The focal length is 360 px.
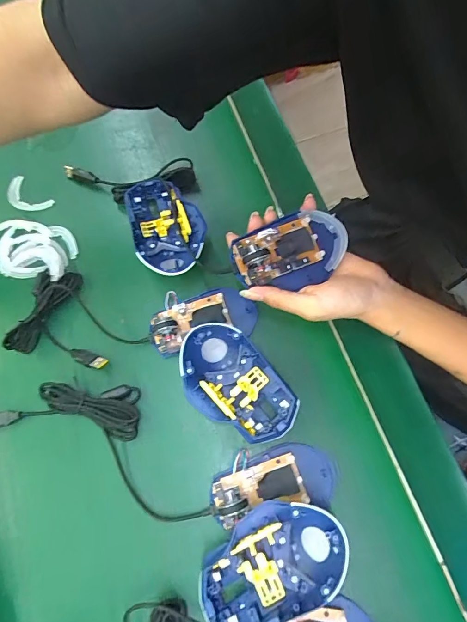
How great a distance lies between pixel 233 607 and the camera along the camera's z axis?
0.28m

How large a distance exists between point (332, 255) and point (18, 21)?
0.29m

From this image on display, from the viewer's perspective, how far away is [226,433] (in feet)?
1.14

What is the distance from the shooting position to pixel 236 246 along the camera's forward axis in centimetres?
33.3

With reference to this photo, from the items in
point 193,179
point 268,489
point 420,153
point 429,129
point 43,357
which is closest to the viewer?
point 429,129

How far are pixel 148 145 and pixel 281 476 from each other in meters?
0.40

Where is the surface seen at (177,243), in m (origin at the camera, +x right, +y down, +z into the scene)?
(-0.062, -0.074, 0.397)

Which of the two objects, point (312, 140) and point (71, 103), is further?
point (312, 140)

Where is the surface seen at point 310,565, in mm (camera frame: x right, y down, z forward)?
(63, 209, 295)

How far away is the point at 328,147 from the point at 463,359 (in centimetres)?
112.6

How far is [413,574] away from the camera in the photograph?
12.25 inches

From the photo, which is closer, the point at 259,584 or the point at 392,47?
the point at 392,47

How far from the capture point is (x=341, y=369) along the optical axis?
1.234ft

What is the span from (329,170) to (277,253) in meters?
1.06

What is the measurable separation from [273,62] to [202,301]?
0.22 meters

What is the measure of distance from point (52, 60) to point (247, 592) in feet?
1.38

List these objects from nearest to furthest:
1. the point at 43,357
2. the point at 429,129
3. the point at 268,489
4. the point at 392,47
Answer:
the point at 392,47 < the point at 429,129 < the point at 268,489 < the point at 43,357

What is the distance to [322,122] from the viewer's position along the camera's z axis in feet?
4.15

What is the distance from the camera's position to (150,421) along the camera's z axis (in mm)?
354

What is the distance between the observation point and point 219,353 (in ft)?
1.19

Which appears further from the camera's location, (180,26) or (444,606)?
(444,606)

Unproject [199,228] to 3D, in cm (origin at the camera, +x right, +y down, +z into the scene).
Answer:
(-3.5, -8.6, 37.7)

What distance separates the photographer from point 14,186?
1.416 ft
